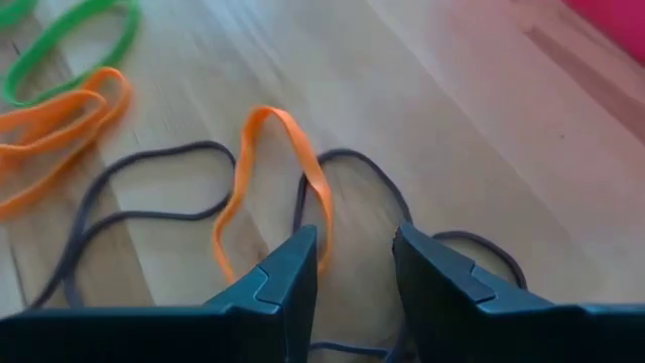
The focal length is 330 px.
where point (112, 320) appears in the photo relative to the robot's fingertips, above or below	below
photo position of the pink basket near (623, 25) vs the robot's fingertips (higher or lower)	higher
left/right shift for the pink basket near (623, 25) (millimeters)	101 right
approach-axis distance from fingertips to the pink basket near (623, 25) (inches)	1.6
